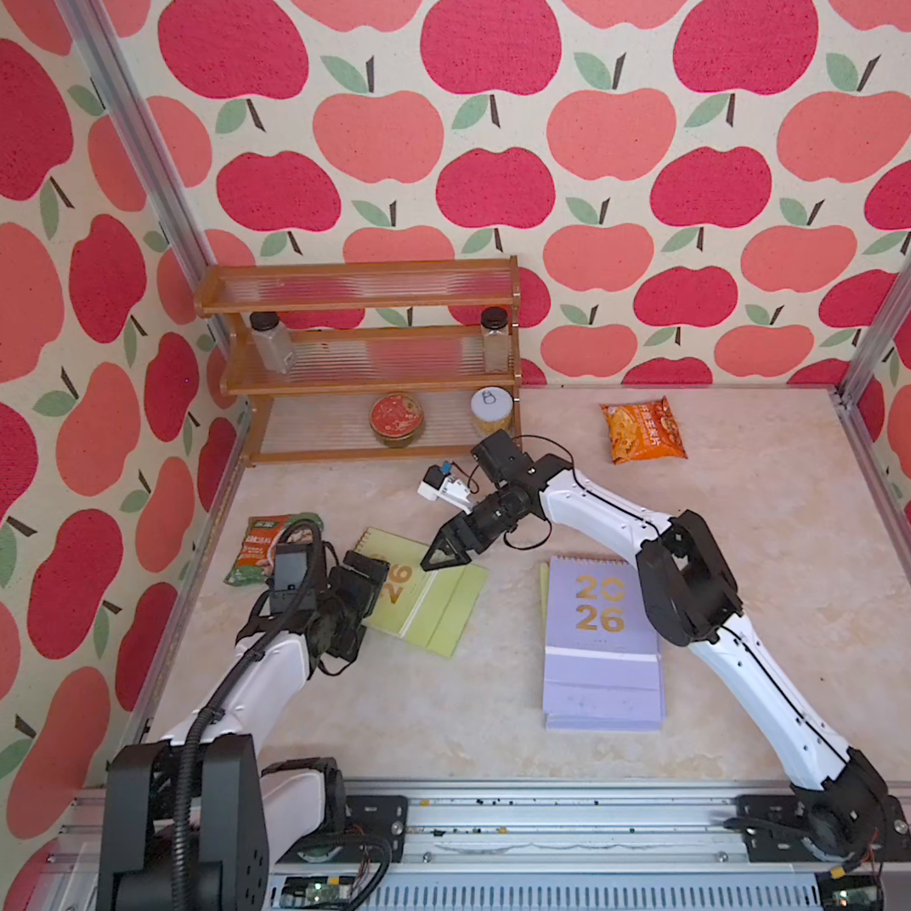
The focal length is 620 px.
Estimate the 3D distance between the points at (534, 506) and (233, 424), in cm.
70.5
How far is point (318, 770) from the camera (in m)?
0.654
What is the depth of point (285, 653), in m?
0.593
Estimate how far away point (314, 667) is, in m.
0.648
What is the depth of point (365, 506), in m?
1.077
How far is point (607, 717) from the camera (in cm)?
79.8
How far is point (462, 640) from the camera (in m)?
0.908
